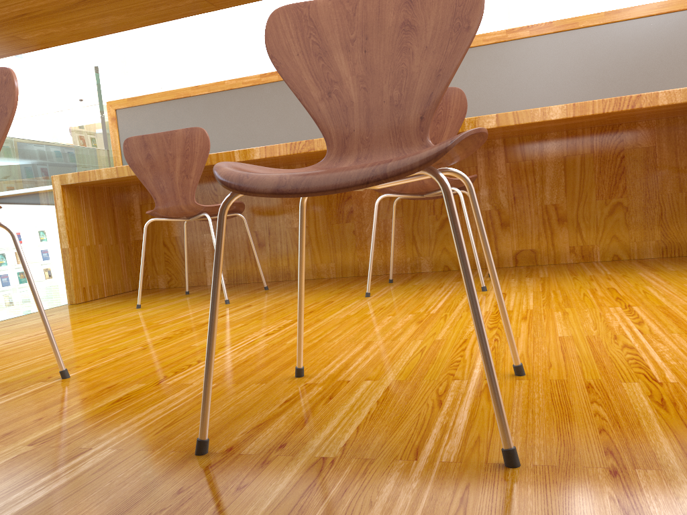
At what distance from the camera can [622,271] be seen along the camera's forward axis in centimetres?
213

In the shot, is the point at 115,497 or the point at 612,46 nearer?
the point at 115,497

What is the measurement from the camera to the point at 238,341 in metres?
1.54

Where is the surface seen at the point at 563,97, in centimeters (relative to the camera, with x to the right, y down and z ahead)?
(93, -68, 252)

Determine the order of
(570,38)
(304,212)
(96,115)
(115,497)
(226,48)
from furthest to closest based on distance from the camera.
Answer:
(226,48), (96,115), (570,38), (304,212), (115,497)

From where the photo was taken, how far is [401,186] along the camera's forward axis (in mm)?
2090

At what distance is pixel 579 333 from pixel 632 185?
4.64 feet

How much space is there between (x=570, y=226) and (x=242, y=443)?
2.05 meters

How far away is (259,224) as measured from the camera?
2954mm

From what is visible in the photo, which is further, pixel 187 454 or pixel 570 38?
pixel 570 38

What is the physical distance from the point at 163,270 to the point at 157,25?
9077 millimetres

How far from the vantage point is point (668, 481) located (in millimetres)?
609

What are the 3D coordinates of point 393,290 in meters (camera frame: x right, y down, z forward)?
(0.19, 0.12, 2.22)

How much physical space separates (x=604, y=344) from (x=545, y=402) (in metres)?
0.37

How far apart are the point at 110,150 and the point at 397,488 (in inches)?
119

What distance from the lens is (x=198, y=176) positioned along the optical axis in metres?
2.31

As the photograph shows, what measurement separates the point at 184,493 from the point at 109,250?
256 centimetres

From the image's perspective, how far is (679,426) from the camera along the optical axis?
74cm

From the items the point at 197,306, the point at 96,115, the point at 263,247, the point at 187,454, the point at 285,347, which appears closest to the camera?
the point at 187,454

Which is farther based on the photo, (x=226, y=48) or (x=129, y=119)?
(x=226, y=48)

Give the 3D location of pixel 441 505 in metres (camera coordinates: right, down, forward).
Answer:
(0.10, 0.25, 0.61)

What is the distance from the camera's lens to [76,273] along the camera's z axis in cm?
280

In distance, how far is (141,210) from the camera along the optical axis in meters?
3.15
